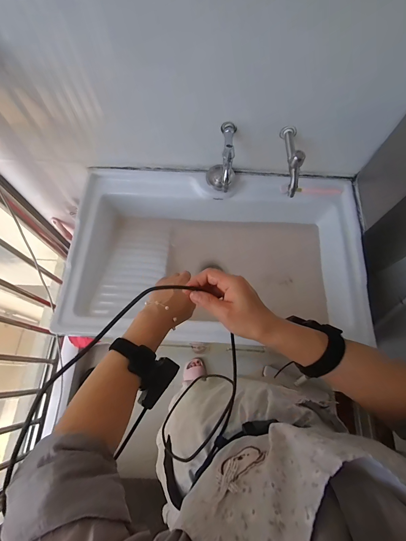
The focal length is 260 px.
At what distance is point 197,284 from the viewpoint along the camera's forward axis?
340mm

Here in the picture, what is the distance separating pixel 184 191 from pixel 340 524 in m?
0.779

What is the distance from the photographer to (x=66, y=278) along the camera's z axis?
72.1 centimetres

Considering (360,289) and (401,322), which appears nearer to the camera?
(360,289)

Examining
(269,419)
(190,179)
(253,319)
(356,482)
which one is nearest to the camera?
(356,482)

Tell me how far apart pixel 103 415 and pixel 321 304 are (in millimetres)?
750

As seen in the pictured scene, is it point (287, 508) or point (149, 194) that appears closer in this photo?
point (287, 508)

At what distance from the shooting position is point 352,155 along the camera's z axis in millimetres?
792

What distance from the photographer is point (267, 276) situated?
2.943 ft

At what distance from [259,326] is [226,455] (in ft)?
0.511

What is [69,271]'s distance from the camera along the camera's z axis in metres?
0.727

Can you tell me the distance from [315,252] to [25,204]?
1067 mm

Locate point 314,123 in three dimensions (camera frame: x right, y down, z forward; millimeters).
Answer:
(353, -463, 831)

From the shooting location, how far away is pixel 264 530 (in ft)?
0.654

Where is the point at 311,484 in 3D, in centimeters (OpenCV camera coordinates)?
(8.4, 16.5, 20.3)

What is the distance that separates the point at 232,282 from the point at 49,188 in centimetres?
102.9

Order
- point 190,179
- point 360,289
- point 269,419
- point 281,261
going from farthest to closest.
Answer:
point 281,261 → point 190,179 → point 360,289 → point 269,419

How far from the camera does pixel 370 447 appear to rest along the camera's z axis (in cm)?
27.9

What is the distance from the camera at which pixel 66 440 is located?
0.803 feet

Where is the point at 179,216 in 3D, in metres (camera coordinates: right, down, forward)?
(-0.079, -0.181, 0.886)

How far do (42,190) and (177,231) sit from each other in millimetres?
599

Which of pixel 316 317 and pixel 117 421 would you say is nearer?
pixel 117 421

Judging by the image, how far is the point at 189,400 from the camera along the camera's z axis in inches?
24.09
